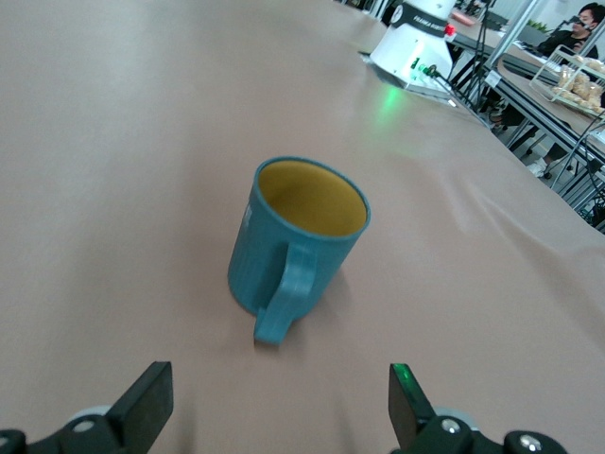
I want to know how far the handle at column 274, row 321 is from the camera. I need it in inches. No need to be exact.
around 9 in
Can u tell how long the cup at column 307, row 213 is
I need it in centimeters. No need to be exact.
around 12 cm
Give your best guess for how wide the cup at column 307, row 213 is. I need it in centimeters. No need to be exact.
around 7 cm
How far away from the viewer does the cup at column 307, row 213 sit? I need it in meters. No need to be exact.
around 0.29 m
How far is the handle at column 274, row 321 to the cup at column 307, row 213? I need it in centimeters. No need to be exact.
around 10 cm
